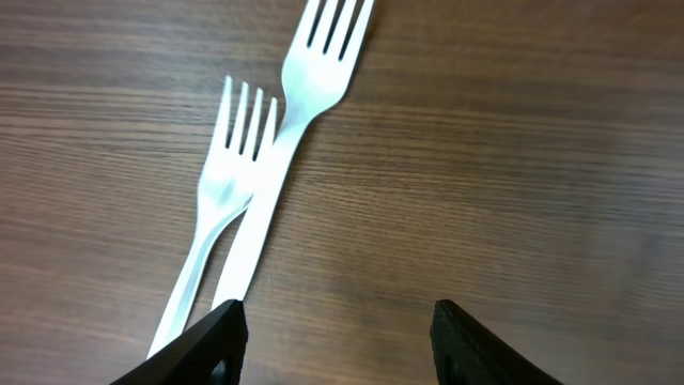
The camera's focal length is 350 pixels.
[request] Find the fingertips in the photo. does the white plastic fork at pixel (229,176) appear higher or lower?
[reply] The white plastic fork at pixel (229,176) is higher in the photo.
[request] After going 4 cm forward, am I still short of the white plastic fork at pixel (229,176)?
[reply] Yes.
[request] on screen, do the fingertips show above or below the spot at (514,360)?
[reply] The fingertips appear above the spot at (514,360) in the camera image.
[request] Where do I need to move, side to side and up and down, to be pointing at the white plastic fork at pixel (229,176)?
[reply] Move the gripper 4.9 cm to the left and 1.2 cm up.
